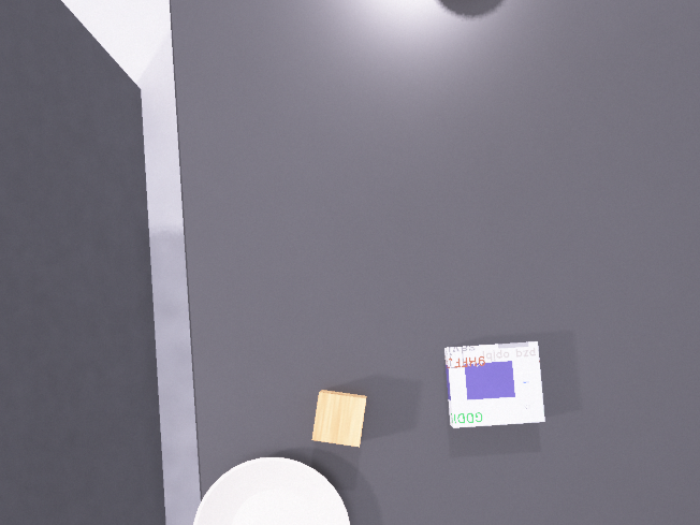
The estimated depth of the block at (339, 418) from the camera is 0.687 meters.
distance from the box at (494, 384) to the surface at (522, 410) is roughly 0.033 meters
Of the surface at (191, 481) and the surface at (454, 395), the one nearer the lens is the surface at (454, 395).
Measured from the camera, the surface at (347, 414) is 0.687 meters away.
Going straight from the surface at (251, 523) to the block at (339, 418) covers 0.132 meters.
The z-distance from the camera to the box at (494, 384) is 0.698 meters.
